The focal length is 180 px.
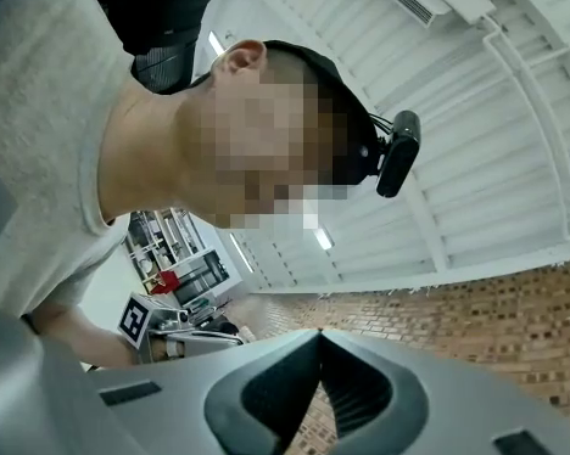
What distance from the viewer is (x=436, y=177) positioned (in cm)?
125.6

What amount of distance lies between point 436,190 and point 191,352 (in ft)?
6.20

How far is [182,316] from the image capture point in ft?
0.92

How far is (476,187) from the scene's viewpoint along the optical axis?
1000mm

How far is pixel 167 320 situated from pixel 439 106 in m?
1.94

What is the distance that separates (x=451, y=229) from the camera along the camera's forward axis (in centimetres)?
128.2

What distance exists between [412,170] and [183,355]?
1.91 m

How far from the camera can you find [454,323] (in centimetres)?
75.9

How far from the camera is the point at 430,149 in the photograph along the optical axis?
1213 millimetres

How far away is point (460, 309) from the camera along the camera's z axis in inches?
31.71

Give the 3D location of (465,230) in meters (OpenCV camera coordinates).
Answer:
(1.593, -0.001, 1.168)

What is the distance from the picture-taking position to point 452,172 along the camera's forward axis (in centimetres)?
113.0

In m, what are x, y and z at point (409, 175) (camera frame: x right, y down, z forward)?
(1.131, -0.502, 1.433)

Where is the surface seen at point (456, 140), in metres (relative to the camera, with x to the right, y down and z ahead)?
(1.320, -0.737, 1.018)

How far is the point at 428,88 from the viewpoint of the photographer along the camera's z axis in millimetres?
1019

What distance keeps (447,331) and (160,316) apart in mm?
1363
